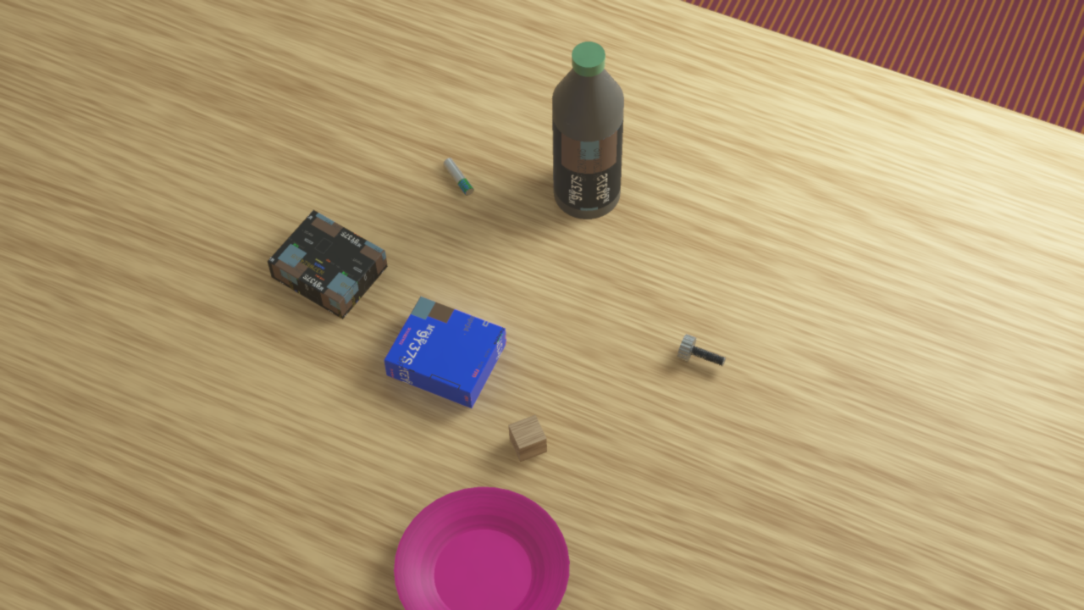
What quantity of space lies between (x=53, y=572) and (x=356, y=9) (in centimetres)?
68.2

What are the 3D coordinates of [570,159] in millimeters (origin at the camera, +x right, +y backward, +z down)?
(27, -1652, -136)

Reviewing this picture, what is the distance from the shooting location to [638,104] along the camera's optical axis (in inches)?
70.96

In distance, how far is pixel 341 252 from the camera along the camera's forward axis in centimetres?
167.6

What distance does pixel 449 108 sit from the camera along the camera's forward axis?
5.916ft

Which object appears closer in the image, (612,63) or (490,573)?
(490,573)

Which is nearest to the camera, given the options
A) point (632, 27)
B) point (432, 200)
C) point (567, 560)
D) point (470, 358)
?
point (567, 560)

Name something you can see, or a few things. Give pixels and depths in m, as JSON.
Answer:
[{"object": "cube", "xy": [528, 438], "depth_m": 1.572}, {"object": "box", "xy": [445, 352], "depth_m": 1.617}]

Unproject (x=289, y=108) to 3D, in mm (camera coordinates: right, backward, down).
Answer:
(-259, -1806, -201)

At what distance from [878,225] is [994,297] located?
13.2cm

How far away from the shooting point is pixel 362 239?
5.523ft

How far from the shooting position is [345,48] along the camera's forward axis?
72.74 inches

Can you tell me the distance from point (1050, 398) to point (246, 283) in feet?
2.496

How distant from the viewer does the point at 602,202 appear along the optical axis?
5.609 ft

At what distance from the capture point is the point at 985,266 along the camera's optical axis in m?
1.692

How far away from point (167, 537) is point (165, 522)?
15 millimetres

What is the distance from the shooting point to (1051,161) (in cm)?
175.6

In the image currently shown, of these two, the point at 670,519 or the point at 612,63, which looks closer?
the point at 670,519
